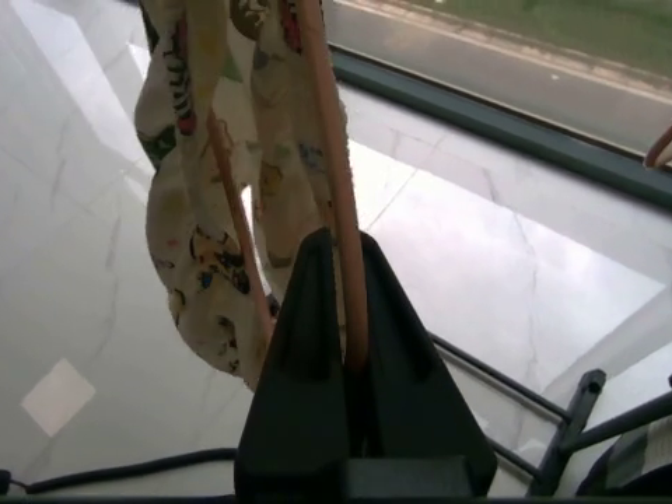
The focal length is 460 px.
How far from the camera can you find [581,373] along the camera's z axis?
104.5cm

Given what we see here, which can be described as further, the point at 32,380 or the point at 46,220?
the point at 46,220

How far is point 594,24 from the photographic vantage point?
1.09 metres

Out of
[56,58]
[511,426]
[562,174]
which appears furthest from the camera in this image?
[56,58]

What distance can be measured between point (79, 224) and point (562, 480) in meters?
1.39

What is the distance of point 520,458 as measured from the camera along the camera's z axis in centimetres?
96.4

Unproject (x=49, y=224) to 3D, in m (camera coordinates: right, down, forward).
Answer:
(-0.864, -0.083, 1.288)

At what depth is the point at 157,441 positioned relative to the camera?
3.182 feet

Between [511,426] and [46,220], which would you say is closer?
[511,426]

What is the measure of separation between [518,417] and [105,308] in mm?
1035

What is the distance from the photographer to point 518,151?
134.0cm

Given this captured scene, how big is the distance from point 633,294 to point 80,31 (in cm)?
212.6

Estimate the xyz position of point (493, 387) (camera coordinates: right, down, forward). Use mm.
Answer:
(352, 304, 1043)

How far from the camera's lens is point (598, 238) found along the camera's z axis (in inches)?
47.04

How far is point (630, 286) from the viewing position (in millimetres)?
1132

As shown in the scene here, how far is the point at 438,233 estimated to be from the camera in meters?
1.24

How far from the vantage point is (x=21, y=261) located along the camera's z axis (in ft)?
3.99

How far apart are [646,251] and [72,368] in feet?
4.74

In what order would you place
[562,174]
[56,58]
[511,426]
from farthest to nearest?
[56,58]
[562,174]
[511,426]

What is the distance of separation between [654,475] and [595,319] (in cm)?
57.2

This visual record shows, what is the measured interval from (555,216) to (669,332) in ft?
1.20

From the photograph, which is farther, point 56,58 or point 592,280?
point 56,58

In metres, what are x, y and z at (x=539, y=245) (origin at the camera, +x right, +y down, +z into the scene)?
(0.518, -0.016, 1.198)
